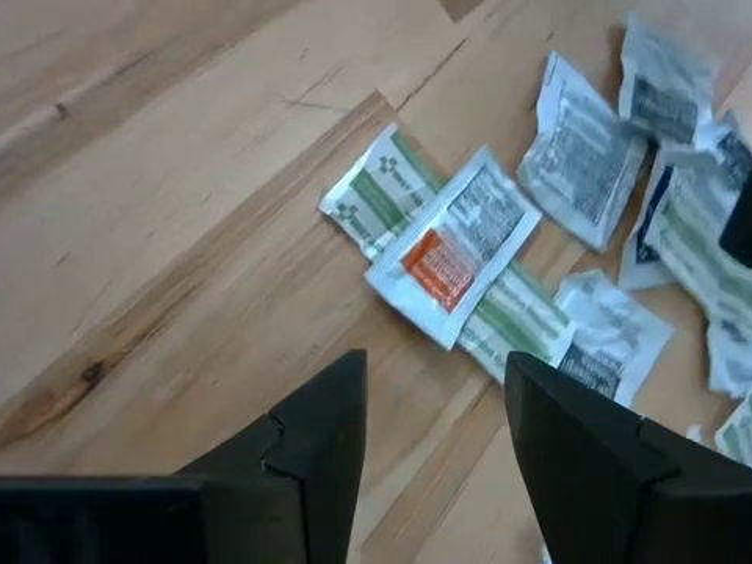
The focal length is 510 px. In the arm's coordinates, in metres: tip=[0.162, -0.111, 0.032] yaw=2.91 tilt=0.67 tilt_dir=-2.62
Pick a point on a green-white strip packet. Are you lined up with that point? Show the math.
Green-white strip packet: pixel (516, 321)
Spot straight below the gripper: (364, 365)
Gap right in the picture ≈ 0.050 m
Gap up in the picture ≈ 0.012 m
Picture right, in the arm's axes = (cos(yaw), sin(yaw)) = (cos(2.91), sin(2.91)) = (-0.973, 0.230)
Picture up, in the arm's axes = (-sin(yaw), cos(yaw)) = (-0.230, -0.973)
Move = gap right * picture right + gap up * picture up = 0.050 * (-0.973, 0.230) + 0.012 * (-0.230, -0.973) = (-0.051, 0.000) m
New position = tip + move = (0.162, -0.111) + (-0.051, 0.000) = (0.111, -0.111) m
Length of the move = sqrt((-0.051)^2 + 0.000^2) = 0.051 m
Lined up (within 0.02 m)? 0.051 >= 0.02, so no
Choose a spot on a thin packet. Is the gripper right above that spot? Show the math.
Thin packet: pixel (665, 94)
Spot straight below the gripper: (364, 365)
Gap right in the picture ≈ 0.128 m
Gap up in the picture ≈ 0.103 m
Picture right, in the arm's axes = (cos(yaw), sin(yaw)) = (cos(2.91), sin(2.91)) = (-0.973, 0.230)
Picture up, in the arm's axes = (-sin(yaw), cos(yaw)) = (-0.230, -0.973)
Move = gap right * picture right + gap up * picture up = 0.128 * (-0.973, 0.230) + 0.103 * (-0.230, -0.973) = (-0.148, -0.071) m
New position = tip + move = (0.162, -0.111) + (-0.148, -0.071) = (0.014, -0.182) m
Length of the move = sqrt((-0.148)^2 + (-0.071)^2) = 0.164 m
Lined up (within 0.02 m)? 0.164 >= 0.02, so no
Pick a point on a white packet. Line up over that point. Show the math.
White packet: pixel (578, 171)
Spot straight below the gripper: (364, 365)
Gap right in the picture ≈ 0.080 m
Gap up in the picture ≈ 0.065 m
Picture right, in the arm's axes = (cos(yaw), sin(yaw)) = (cos(2.91), sin(2.91)) = (-0.973, 0.230)
Picture up, in the arm's axes = (-sin(yaw), cos(yaw)) = (-0.230, -0.973)
Move = gap right * picture right + gap up * picture up = 0.080 * (-0.973, 0.230) + 0.065 * (-0.230, -0.973) = (-0.093, -0.045) m
New position = tip + move = (0.162, -0.111) + (-0.093, -0.045) = (0.069, -0.156) m
Length of the move = sqrt((-0.093)^2 + (-0.045)^2) = 0.103 m
Lined up before moving (within 0.02 m)? 0.103 >= 0.02, so no
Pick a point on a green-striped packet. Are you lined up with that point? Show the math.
Green-striped packet: pixel (741, 437)
Spot straight below the gripper: (364, 365)
Gap right in the picture ≈ 0.161 m
Gap up in the picture ≈ -0.034 m
Picture right, in the arm's axes = (cos(yaw), sin(yaw)) = (cos(2.91), sin(2.91)) = (-0.973, 0.230)
Picture up, in the arm's axes = (-sin(yaw), cos(yaw)) = (-0.230, -0.973)
Move = gap right * picture right + gap up * picture up = 0.161 * (-0.973, 0.230) + (-0.034) * (-0.230, -0.973) = (-0.149, 0.070) m
New position = tip + move = (0.162, -0.111) + (-0.149, 0.070) = (0.013, -0.041) m
Length of the move = sqrt((-0.149)^2 + 0.070^2) = 0.165 m
Lined up (within 0.02 m)? 0.165 >= 0.02, so no
